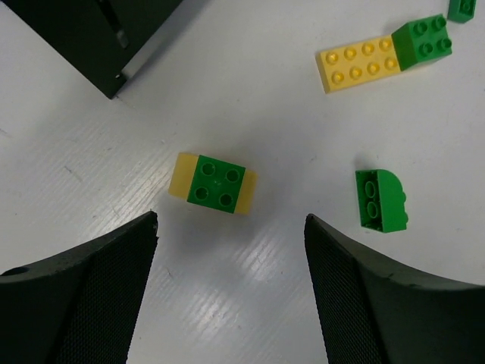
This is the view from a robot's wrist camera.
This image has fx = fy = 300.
Q: If this image loads line by line from the bottom up, which of the yellow brick at pixel <361, 62> or the green rounded brick at pixel <381, 201> appears on screen first?
[A] the green rounded brick
[B] the yellow brick
A: A
Q: To set a cup down as far from the yellow brick at pixel <361, 62> as possible, which side of the image should it go on, right or left?
[A] right
[B] left
A: B
Q: If the gripper pushed the yellow brick at pixel <361, 62> sideways away from itself, which way would the yellow brick at pixel <361, 62> slide, right or left, from the camera's view?
[A] right
[B] left
A: A
